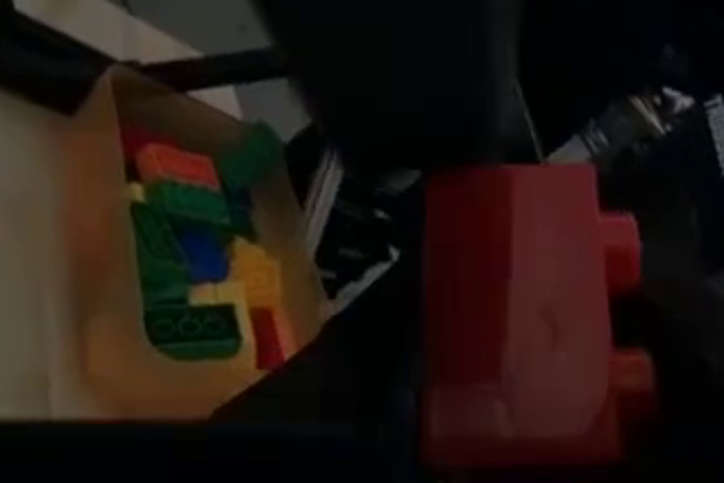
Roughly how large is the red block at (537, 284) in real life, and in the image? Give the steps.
Real span: about 3.3 cm
Edges: (537, 166), (537, 465)
Apparent span = 465 - 166 = 299 px
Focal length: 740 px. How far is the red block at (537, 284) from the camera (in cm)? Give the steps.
Distance = focal length * real span / apparent span = 740 * 3.3 / 299 = 8.2 cm
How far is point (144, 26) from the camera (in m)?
0.746
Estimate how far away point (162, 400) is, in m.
0.463
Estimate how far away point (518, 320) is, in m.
0.079
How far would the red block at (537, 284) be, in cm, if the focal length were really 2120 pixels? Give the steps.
Distance = focal length * real span / apparent span = 2120 * 3.3 / 299 = 23.4 cm
